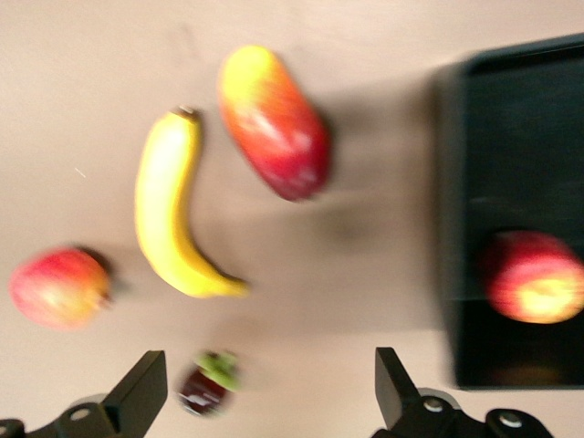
Operator: I'm wondering how far the pink-red round fruit at (57, 287) is from the banana at (169, 219).
Robot: 5.1 in
Operator: Quick one: how much further out is the pink-red round fruit at (57, 287) than the box at (511, 119)?
Robot: 2.1 in
Operator: Depth of the apple at (534, 276) from the viewer?
Robot: 10.6 in
Operator: So which is further, the green cap at (219, 370) or the spot at (154, 405)?
Robot: the green cap at (219, 370)
Operator: I'd like to know the distance between the spot at (26, 182) and the spot at (134, 162).
Robot: 4.9 in
Operator: Tell which is farther away: the spot at (134, 162) or the spot at (519, 259).
Robot: the spot at (134, 162)
